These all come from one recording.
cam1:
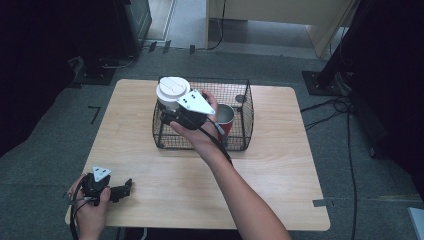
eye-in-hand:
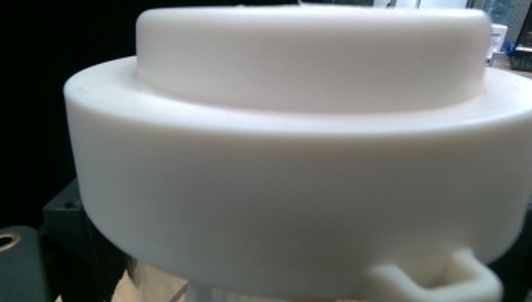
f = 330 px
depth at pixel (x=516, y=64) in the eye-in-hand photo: 1.5 m
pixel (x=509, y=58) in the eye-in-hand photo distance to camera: 1.6 m
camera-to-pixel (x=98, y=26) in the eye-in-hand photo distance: 1.0 m
